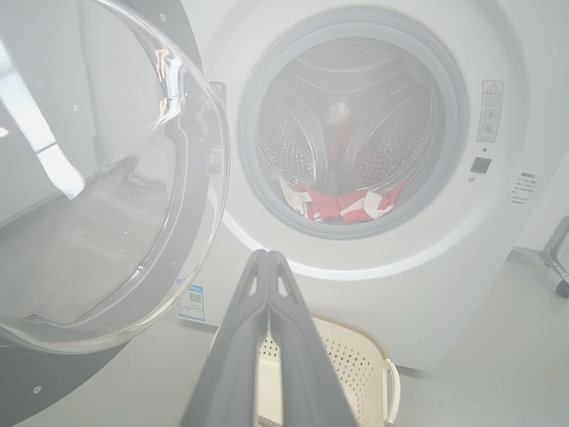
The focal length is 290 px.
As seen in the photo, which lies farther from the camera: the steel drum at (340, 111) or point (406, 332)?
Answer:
steel drum at (340, 111)
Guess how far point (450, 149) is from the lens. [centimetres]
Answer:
39.6
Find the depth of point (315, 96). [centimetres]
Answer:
61.1
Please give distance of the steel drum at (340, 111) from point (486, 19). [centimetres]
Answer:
32.9
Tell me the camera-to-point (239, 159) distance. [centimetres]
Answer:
44.6
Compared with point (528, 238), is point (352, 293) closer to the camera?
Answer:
Yes.
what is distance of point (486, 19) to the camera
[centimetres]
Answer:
32.4
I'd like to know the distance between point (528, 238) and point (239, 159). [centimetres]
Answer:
106.6
